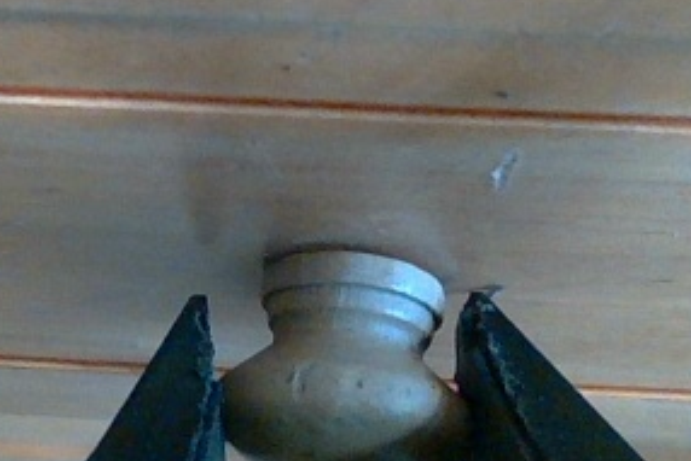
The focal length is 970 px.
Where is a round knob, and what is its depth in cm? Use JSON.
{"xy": [339, 411], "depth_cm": 8.4}
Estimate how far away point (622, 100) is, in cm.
6.9
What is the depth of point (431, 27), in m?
0.064
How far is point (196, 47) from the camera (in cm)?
6.7
